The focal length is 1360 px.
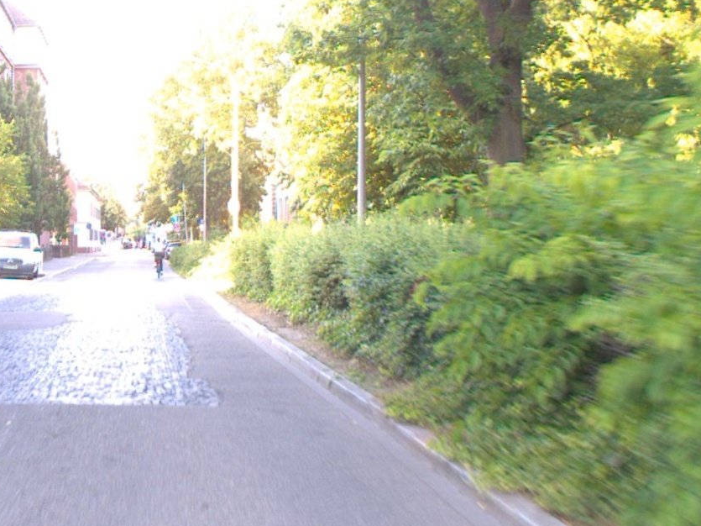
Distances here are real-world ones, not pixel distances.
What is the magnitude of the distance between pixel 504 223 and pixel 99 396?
5965 mm

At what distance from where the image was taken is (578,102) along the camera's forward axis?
2508 cm

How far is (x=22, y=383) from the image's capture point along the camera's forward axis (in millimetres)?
15575

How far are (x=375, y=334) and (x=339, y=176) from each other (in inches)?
1017

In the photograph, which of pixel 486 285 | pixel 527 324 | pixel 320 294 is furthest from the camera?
pixel 320 294

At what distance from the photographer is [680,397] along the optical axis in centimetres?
565

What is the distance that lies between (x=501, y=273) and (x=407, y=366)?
4532 millimetres

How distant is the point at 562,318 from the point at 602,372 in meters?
0.55

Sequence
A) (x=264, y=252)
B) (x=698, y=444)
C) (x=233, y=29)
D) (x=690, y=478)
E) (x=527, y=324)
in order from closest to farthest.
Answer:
(x=698, y=444)
(x=690, y=478)
(x=527, y=324)
(x=264, y=252)
(x=233, y=29)

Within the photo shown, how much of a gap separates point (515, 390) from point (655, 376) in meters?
3.77

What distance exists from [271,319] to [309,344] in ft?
25.1

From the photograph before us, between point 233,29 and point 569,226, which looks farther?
point 233,29

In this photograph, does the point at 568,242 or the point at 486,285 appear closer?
the point at 568,242

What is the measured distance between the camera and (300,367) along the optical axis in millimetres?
17751

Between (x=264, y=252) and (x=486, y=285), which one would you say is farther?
(x=264, y=252)

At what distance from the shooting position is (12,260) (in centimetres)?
5497

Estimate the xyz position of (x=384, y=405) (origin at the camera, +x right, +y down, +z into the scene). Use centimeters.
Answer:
(30, 123, 1244)

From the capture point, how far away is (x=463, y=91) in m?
24.6

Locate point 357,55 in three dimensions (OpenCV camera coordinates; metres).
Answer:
(0.11, -3.78, 26.08)

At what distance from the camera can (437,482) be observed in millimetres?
9250

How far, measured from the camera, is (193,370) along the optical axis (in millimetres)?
17596

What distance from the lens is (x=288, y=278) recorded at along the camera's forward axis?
28530 mm

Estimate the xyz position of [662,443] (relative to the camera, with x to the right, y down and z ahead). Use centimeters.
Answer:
(126, 69, 570)
